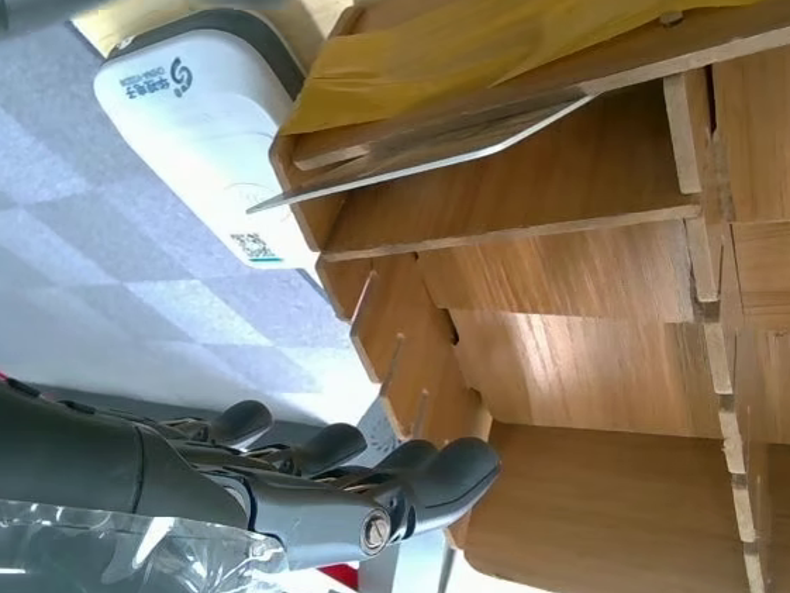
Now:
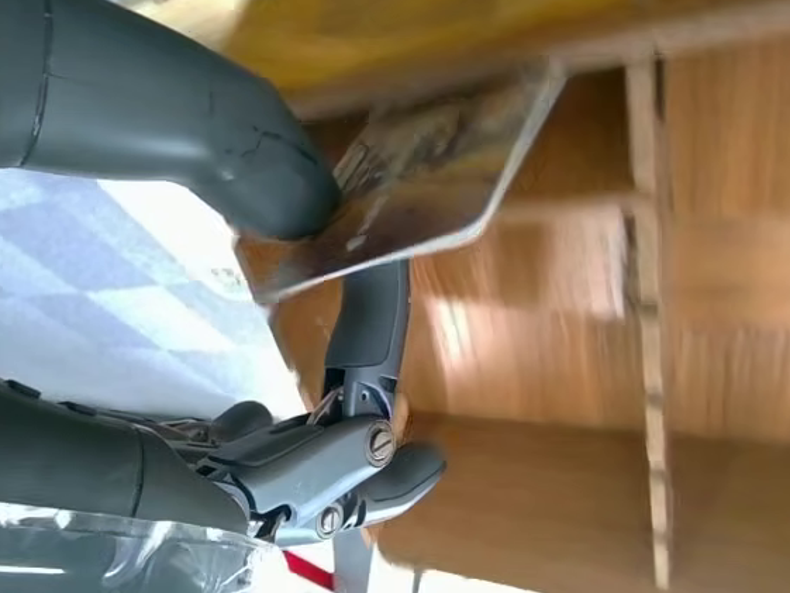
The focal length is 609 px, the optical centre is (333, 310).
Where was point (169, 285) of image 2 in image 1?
[206, 279]
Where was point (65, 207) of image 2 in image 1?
[108, 198]
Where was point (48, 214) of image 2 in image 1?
[91, 205]
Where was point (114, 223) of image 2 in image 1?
[154, 214]
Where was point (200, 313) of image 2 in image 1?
[236, 308]
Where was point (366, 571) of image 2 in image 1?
[392, 571]
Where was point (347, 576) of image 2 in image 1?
[372, 576]
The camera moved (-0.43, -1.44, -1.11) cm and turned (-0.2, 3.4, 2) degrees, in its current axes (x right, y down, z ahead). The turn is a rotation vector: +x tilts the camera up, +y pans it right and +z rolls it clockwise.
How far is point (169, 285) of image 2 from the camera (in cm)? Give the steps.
In image 1: (206, 279)
Lens distortion: small
Corrected for the turn = (206, 279) rotated by (0.2, -3.4, -2) degrees = (167, 282)
Disparity in y = 282 − 285 = -3 px, too small to triangulate
Depth ≈ 227.3 cm
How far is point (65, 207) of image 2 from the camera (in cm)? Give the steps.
In image 1: (108, 198)
Lens distortion: small
Corrected for the turn = (108, 198) rotated by (0.2, -3.4, -2) degrees = (62, 202)
Disparity in y = 202 − 207 = -5 px, too small to triangulate
Depth ≈ 197.5 cm
